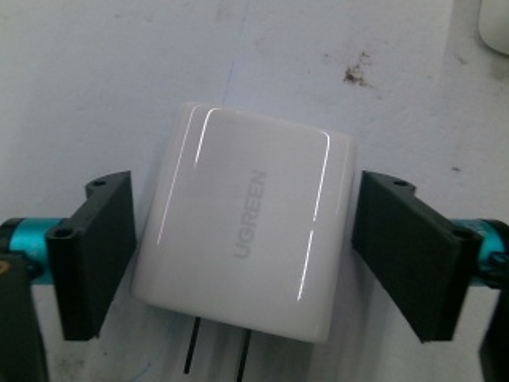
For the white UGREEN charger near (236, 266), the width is 4.4 cm.
